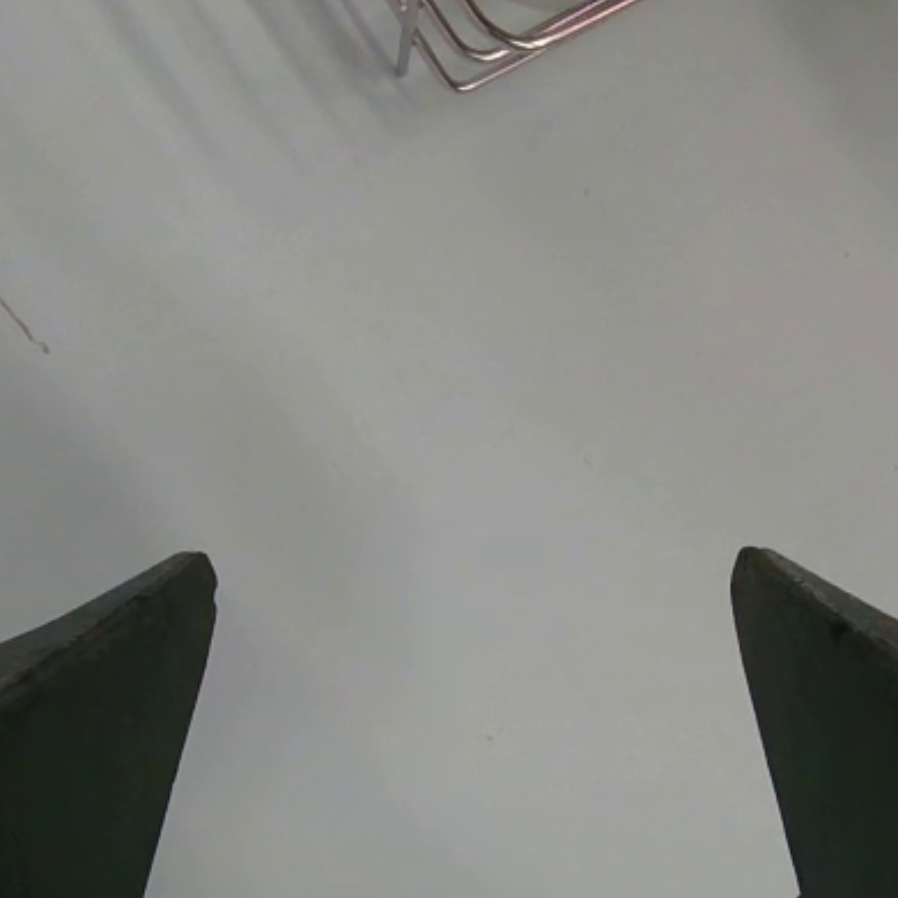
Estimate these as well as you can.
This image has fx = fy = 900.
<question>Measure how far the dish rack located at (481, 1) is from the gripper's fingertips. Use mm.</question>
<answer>231 millimetres</answer>
